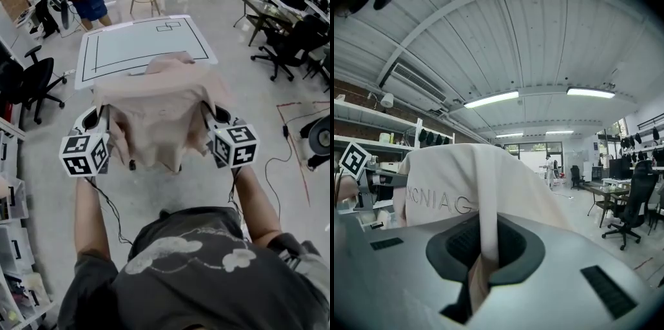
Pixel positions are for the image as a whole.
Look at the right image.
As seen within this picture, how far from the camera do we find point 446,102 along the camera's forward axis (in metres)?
2.19

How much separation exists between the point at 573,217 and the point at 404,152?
12.821ft

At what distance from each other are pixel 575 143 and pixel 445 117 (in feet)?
19.04

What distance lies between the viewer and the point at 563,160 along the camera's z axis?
4.50 meters

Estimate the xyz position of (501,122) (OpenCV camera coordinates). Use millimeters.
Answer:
(135, -1735, 3814)

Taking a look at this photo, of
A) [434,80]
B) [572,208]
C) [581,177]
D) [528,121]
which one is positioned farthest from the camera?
[581,177]

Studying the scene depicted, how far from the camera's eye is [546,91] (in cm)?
172.5

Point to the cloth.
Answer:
(460, 181)

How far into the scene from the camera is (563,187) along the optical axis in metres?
4.40

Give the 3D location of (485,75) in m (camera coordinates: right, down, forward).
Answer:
(-0.226, -1.771, 1.490)

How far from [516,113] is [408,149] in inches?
125.89

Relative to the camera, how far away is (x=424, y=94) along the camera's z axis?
1.41 metres

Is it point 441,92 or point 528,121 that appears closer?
point 441,92

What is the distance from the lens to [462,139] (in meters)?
3.73

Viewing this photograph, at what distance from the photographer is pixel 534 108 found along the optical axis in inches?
108.94

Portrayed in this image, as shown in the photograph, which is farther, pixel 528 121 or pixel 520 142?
pixel 520 142

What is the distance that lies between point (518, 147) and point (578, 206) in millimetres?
3642

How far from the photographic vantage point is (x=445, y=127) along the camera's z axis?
2776 mm
